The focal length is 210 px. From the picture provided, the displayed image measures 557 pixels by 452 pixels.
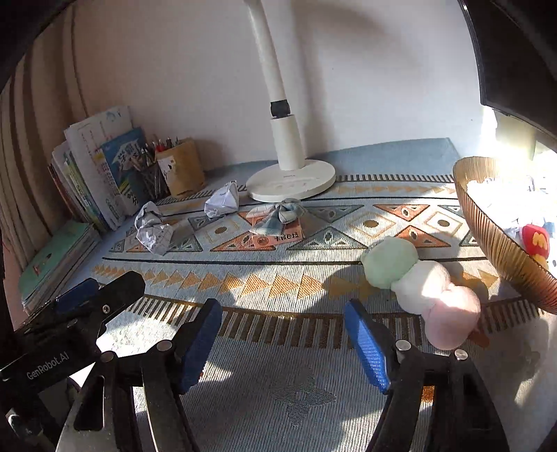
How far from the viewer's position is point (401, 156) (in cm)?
34.1

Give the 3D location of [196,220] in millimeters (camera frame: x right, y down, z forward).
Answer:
(-139, -43, 335)

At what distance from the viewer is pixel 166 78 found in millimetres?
342

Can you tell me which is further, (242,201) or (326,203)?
(242,201)

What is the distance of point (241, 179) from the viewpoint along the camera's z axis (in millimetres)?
432

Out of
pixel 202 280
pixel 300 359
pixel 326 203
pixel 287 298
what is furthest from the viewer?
pixel 326 203

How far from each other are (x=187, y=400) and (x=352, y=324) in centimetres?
13.5

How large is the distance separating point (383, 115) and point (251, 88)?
0.884 feet

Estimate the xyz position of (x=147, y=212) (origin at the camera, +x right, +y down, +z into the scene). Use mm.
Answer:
(-230, -59, 314)

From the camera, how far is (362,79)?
289 millimetres

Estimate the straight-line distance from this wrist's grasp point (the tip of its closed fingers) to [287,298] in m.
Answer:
0.06

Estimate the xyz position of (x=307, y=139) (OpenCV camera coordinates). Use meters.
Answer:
(0.054, -0.220, 0.401)

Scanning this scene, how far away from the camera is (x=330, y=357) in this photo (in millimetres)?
135

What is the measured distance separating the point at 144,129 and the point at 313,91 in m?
0.45

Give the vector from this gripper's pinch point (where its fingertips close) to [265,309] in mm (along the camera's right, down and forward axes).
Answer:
(-14, 18, 49)

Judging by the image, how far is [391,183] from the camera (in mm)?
303

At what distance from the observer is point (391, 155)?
0.35m

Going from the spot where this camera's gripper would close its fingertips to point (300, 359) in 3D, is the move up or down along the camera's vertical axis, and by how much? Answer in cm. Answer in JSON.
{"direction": "down", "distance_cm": 4.4}

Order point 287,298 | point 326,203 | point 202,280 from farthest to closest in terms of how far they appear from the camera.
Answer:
point 326,203, point 202,280, point 287,298

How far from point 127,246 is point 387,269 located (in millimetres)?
416

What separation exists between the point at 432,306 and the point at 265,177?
0.33 meters

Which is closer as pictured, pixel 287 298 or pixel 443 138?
pixel 287 298

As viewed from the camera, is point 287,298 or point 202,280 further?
point 202,280

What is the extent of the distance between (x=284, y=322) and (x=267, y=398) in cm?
6.4

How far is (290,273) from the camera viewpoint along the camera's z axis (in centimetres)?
20.6

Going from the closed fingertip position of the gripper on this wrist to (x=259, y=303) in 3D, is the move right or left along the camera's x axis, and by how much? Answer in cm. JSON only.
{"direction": "left", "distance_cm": 2.0}

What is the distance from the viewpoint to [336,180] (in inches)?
13.56
